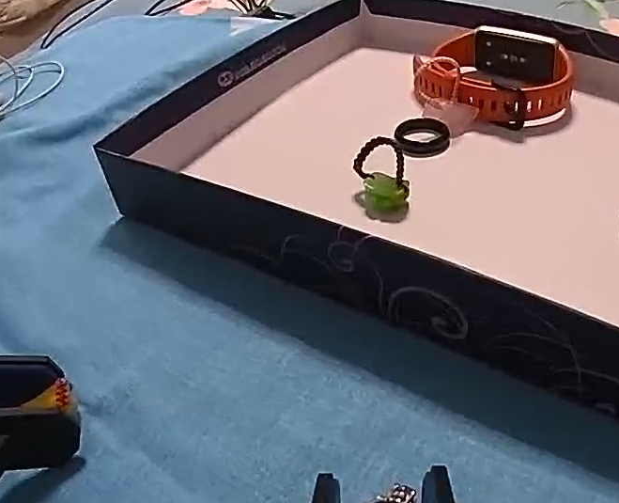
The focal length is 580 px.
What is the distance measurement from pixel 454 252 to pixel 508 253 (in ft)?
0.057

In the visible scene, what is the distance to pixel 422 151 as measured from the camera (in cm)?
22.3

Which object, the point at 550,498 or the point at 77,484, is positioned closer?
the point at 550,498

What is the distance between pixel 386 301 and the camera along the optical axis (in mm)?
155

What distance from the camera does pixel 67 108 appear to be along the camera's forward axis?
324mm

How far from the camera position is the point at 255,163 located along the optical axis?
23.8cm

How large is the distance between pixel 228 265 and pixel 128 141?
0.238 ft

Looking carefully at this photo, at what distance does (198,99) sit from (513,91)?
13.1 cm

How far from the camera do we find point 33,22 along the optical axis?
1.874 meters

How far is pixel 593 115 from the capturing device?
235 mm

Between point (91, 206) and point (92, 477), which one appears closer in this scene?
point (92, 477)

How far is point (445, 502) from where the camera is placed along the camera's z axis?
9.9cm

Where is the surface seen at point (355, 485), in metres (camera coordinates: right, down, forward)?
(0.010, 0.054, 0.126)

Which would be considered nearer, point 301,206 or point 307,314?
point 307,314

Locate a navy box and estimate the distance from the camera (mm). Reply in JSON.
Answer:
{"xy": [562, 348], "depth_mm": 123}

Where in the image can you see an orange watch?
(496,80)

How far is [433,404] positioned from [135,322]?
0.098 metres

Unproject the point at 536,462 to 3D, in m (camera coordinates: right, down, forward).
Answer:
(0.053, 0.049, 0.122)

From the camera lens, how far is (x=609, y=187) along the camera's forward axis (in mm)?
195
